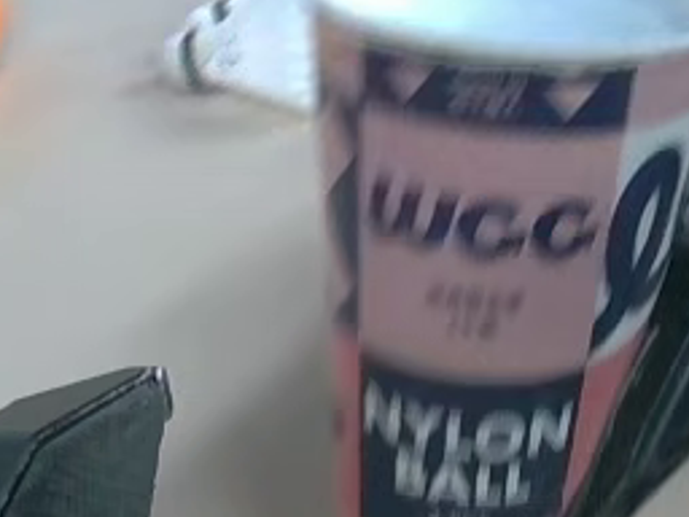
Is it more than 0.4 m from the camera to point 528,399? No
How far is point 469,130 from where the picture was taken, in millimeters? 153
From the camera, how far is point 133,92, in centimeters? 51.1
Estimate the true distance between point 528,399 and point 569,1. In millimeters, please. 68
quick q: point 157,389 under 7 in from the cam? Yes
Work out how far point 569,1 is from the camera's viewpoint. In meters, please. 0.182
